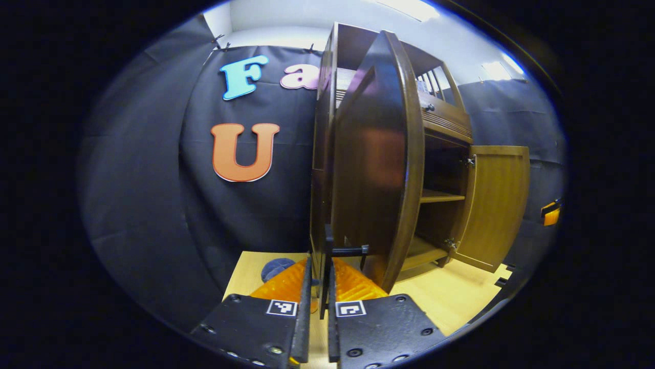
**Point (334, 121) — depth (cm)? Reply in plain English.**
I'd say 31.0 centimetres.

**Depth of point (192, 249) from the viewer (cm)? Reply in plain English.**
47.7 centimetres, roughly.

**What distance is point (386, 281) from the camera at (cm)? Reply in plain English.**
Looks like 12.2 centimetres.

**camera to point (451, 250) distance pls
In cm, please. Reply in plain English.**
The depth is 46.7 centimetres.

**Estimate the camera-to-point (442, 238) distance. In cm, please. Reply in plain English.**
Around 53.5 centimetres.

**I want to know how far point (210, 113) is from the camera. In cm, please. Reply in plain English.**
That's 53.0 centimetres.

